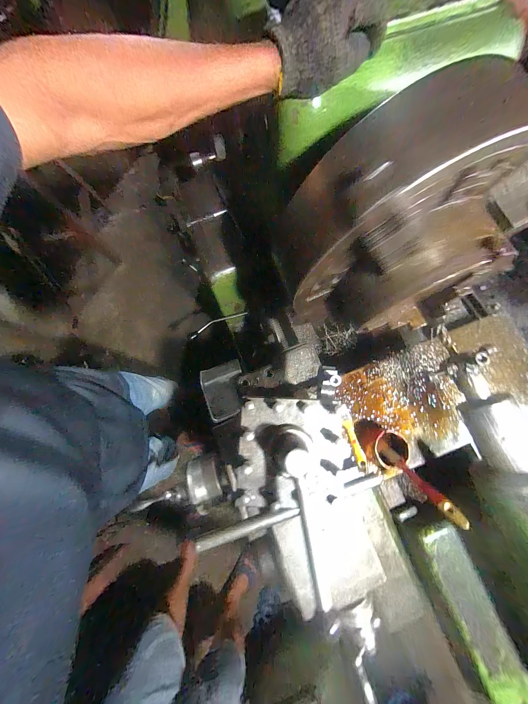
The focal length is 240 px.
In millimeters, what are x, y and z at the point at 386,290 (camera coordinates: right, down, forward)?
(182, -89, 354)

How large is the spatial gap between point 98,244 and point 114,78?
4.860ft

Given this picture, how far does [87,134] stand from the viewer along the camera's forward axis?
0.229 metres

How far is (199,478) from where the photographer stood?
1.553 ft

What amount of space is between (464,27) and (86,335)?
1.701 meters

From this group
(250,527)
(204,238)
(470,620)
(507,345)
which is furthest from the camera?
(204,238)

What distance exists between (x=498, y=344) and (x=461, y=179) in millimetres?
424

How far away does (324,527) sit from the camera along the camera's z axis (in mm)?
387

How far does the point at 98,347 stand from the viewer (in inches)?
54.60

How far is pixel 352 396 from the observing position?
0.489 m

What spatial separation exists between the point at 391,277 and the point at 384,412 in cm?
28.3

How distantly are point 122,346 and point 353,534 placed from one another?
1486 millimetres

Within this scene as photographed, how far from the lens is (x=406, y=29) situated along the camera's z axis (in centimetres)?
31.6

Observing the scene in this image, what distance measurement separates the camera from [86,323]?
1.378m

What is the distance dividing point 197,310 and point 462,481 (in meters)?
1.438

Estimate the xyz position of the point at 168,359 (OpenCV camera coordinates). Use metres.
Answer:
(-0.596, 0.050, 1.488)

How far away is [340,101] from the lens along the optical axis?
32.4 centimetres

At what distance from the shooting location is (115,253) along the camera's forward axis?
1422 mm

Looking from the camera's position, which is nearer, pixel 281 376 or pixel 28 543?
pixel 28 543

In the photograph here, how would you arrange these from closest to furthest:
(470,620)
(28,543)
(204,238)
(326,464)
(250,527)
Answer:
1. (28,543)
2. (326,464)
3. (250,527)
4. (470,620)
5. (204,238)

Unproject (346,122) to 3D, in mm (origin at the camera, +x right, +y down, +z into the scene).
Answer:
(117, -325, 342)

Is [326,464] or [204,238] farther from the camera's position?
[204,238]

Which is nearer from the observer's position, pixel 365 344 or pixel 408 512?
pixel 408 512
